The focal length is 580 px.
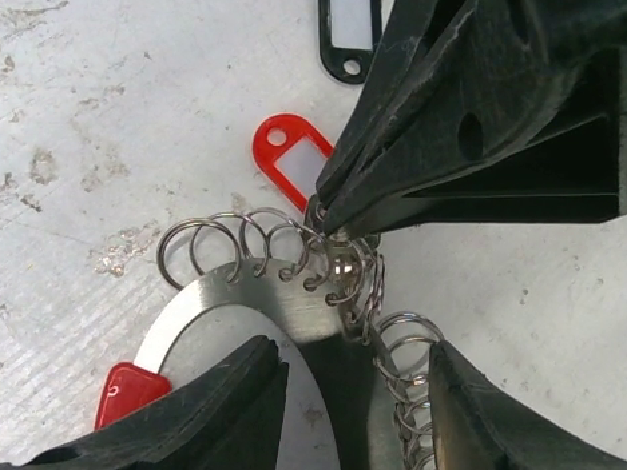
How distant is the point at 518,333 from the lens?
0.194 meters

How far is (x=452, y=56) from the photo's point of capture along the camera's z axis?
0.098 meters

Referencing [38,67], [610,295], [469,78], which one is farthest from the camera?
[610,295]

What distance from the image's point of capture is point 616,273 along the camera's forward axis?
20.8cm

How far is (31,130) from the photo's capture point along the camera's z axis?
178mm

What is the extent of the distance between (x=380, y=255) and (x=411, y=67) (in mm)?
84

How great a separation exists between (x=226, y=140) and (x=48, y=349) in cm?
8.0

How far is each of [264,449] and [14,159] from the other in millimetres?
113

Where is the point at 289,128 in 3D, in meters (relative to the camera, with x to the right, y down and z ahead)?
(-0.007, -0.034, 0.194)

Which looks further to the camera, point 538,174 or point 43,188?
point 43,188

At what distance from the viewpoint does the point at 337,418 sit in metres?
0.176

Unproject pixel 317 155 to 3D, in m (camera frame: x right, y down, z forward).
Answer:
(0.002, -0.026, 0.193)

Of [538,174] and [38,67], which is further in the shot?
[38,67]

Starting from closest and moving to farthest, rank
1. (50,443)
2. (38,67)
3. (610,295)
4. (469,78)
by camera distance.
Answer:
(469,78) < (50,443) < (38,67) < (610,295)

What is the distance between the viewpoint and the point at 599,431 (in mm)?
192

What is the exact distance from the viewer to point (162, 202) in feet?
0.592

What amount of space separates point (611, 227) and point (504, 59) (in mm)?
163

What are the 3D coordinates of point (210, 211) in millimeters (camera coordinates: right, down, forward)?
(-31, -7, 183)

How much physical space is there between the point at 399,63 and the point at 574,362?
13.7 cm

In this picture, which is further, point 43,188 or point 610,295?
point 610,295

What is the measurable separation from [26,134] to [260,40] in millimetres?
77

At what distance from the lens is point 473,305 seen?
193 millimetres

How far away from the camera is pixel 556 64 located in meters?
0.060
